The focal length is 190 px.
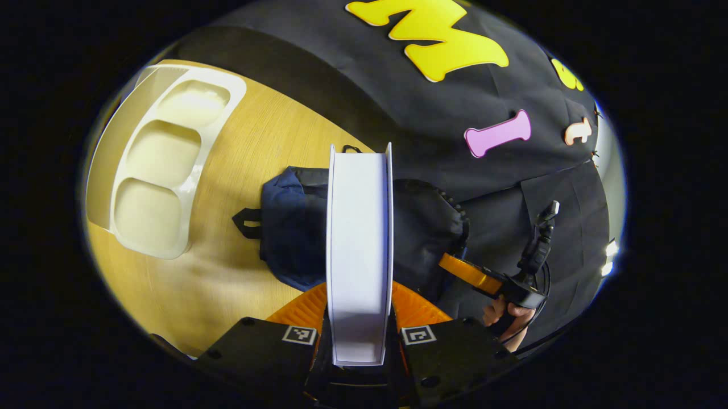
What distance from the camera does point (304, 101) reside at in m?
0.41

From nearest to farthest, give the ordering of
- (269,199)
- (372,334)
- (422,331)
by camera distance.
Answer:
(422,331) < (372,334) < (269,199)

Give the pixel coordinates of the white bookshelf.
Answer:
[170, 159]

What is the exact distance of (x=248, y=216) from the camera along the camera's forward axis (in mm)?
302

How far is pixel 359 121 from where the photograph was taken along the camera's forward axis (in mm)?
491

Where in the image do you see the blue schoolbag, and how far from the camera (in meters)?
[290,227], 0.330 meters

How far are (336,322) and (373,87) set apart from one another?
1.682 ft

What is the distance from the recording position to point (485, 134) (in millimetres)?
443

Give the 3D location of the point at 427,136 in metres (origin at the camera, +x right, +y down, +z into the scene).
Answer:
(0.208, -0.258, 0.521)

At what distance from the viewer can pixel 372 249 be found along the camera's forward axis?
0.10 m

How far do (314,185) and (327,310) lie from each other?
31.0 cm

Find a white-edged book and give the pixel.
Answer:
[358,238]

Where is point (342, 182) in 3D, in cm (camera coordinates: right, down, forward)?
(-1.3, -1.7, 11.0)

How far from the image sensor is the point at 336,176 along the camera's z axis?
4.34 inches

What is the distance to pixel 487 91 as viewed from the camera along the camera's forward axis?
27.7 cm

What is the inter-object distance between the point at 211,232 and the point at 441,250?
16.09 inches

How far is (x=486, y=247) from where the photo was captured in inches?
25.18

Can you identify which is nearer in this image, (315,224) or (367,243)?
(367,243)

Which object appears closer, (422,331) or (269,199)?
(422,331)

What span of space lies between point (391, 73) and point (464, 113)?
0.766 ft
